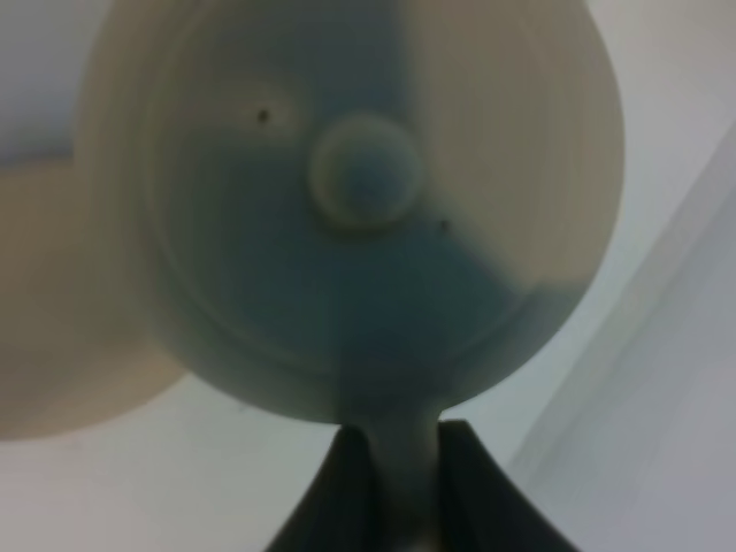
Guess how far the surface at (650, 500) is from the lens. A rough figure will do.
48 cm
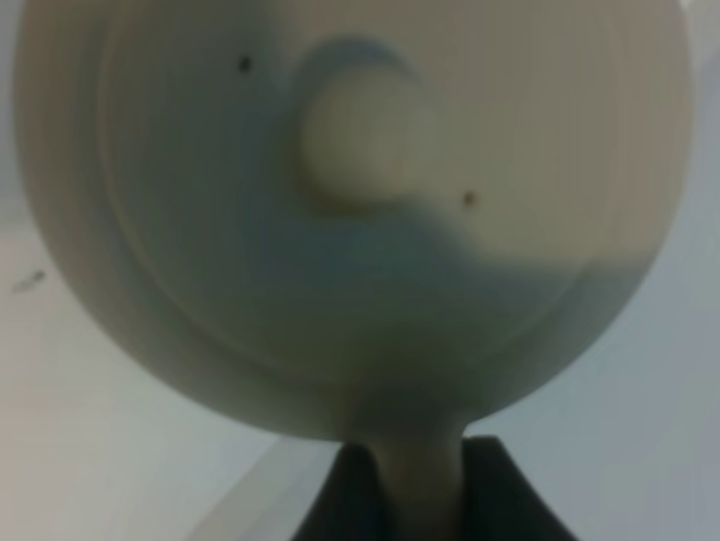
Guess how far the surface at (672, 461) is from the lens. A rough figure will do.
36 cm
